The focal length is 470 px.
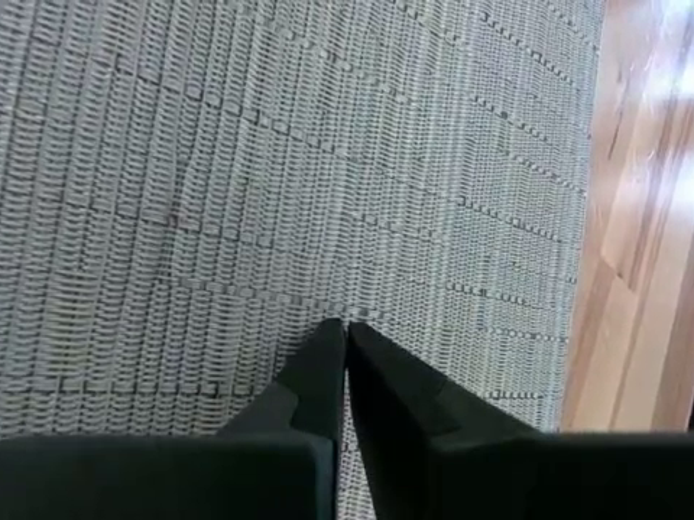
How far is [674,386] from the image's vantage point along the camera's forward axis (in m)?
0.252

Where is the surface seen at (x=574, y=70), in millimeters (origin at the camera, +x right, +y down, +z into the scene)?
(85, -71, 183)

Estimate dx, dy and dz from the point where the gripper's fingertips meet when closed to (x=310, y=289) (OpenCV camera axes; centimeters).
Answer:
(-1.0, -1.3, 0.4)

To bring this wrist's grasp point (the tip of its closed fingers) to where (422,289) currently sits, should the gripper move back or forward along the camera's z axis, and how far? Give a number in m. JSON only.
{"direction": "forward", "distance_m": 0.028}

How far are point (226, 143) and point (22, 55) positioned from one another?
0.039 m

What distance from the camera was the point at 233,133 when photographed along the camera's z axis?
10.0 centimetres

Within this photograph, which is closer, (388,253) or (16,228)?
(16,228)

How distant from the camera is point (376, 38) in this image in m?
0.123

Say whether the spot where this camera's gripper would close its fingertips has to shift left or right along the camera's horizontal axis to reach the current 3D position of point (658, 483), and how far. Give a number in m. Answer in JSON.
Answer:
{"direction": "right", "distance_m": 0.024}

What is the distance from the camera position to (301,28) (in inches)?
4.24

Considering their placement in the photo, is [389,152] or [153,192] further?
[389,152]

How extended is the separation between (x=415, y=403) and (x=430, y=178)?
8.5 cm

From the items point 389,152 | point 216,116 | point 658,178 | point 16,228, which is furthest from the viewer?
point 658,178

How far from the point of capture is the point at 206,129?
0.096 m

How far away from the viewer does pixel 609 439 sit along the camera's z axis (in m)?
0.037

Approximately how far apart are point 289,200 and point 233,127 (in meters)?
0.021

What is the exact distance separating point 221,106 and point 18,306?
5.5 centimetres

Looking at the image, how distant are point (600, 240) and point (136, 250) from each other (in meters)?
0.183

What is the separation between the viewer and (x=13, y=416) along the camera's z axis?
7.6cm

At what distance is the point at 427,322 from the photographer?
5.49 inches

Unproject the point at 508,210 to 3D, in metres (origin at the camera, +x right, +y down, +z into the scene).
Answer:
(0.053, -0.017, 0.162)

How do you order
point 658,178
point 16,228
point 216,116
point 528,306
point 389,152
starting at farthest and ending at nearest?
point 658,178, point 528,306, point 389,152, point 216,116, point 16,228

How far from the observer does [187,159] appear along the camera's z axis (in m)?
0.093

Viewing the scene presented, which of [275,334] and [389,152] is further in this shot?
[389,152]

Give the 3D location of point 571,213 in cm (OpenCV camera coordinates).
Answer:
(8.6, -1.8, 18.7)

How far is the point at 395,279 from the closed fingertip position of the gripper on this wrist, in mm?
29
